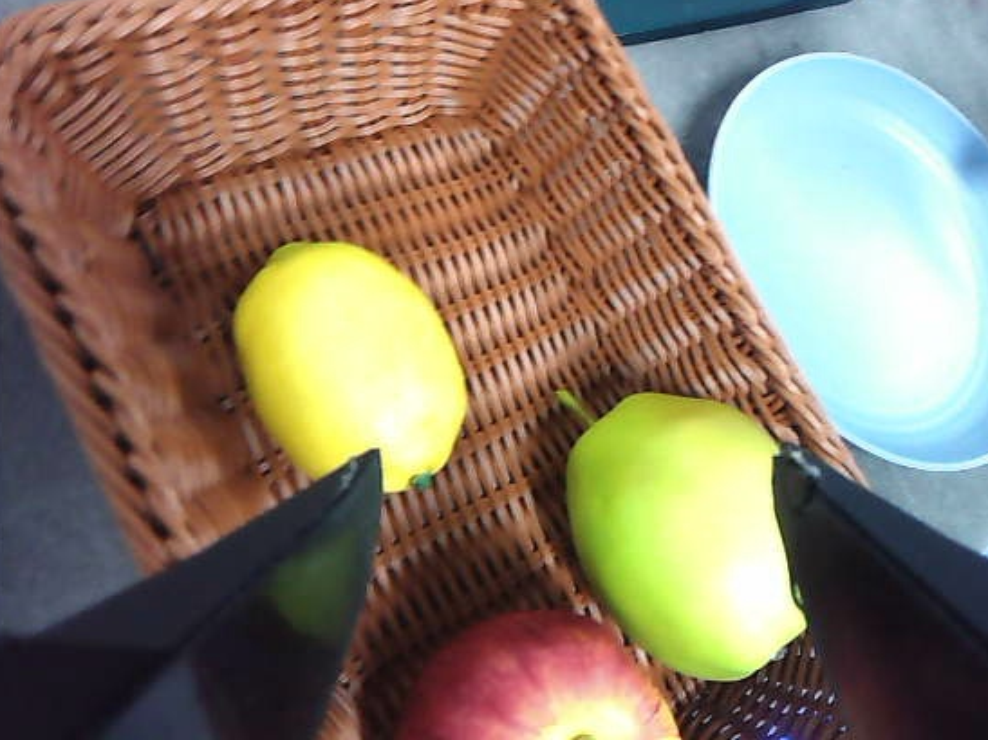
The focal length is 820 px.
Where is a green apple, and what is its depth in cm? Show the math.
Location: (680, 533)
Edge pixels: (660, 393), (704, 679)
Apparent size = sqrt((704 - 660)^2 + (679 - 393)^2) = 289 px
True size: about 8.6 cm
Distance = focal length * true size / apparent size = 820 * 8.6 / 289 = 24.4 cm
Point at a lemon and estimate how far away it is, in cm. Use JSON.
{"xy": [347, 363], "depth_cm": 21.8}
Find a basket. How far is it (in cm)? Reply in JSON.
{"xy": [533, 111], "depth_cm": 31.3}
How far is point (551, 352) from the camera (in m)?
0.305
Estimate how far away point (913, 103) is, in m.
0.432
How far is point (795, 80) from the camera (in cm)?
40.0
